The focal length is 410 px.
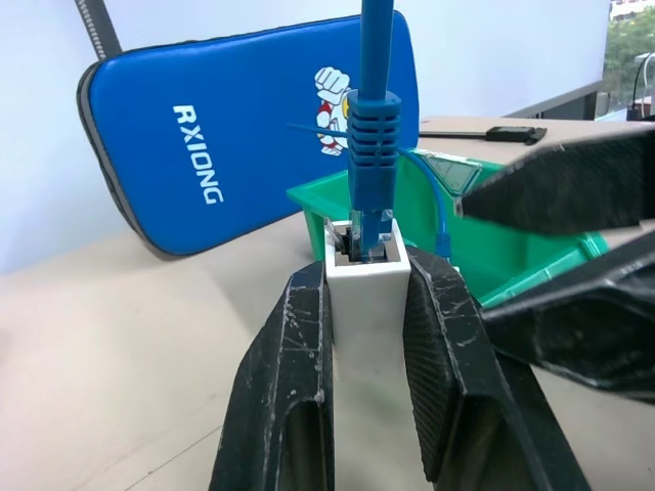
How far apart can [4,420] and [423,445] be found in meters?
0.276

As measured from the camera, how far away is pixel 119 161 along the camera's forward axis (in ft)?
1.083

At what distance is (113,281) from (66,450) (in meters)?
0.202

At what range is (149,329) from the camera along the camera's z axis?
29.6cm

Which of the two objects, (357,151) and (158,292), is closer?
(357,151)

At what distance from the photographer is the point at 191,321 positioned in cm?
29.5

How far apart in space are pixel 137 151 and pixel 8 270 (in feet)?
1.184

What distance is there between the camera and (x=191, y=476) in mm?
181

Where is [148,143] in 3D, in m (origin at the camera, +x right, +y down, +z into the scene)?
(-0.150, -0.086, 0.337)

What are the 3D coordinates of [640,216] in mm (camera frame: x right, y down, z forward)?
(90, -8, 115)

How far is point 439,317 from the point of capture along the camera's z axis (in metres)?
0.066

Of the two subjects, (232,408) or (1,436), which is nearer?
(232,408)

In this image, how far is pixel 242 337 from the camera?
26.7cm

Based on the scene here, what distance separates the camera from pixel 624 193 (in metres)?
0.114

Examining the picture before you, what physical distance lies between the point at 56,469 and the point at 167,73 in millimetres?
288

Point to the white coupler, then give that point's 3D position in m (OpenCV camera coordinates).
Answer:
(366, 298), at (0.008, 0.011, 0.084)

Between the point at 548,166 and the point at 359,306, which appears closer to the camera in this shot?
the point at 359,306

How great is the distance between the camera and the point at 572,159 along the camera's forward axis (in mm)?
115
